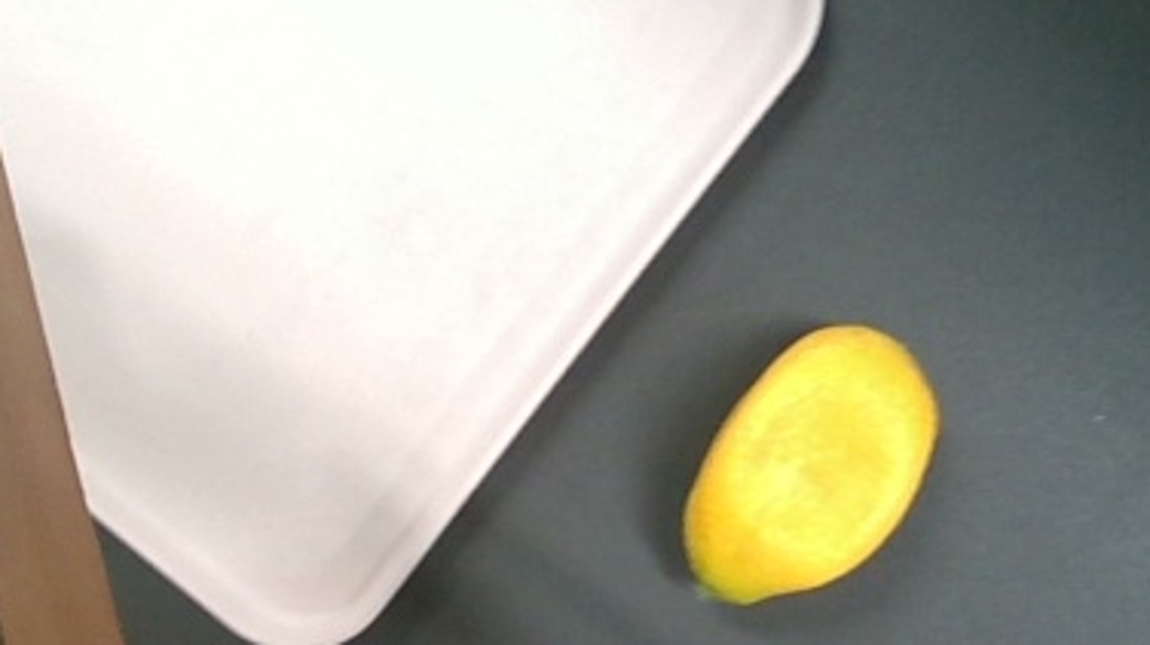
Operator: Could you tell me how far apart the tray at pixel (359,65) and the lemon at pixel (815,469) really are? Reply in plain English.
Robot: I get 183mm.
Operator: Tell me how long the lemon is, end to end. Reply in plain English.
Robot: About 85mm, I think.
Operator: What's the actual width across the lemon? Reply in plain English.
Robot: 53mm, roughly.
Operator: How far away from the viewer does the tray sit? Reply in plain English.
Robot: Its depth is about 358mm.
